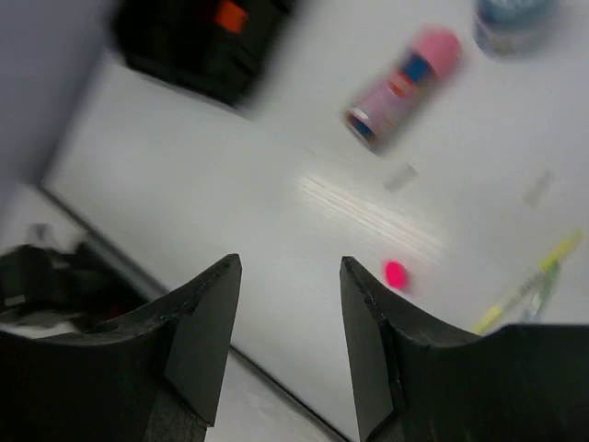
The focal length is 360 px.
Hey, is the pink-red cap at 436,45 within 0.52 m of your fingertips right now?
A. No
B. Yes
B
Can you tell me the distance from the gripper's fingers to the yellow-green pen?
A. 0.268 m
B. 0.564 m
A
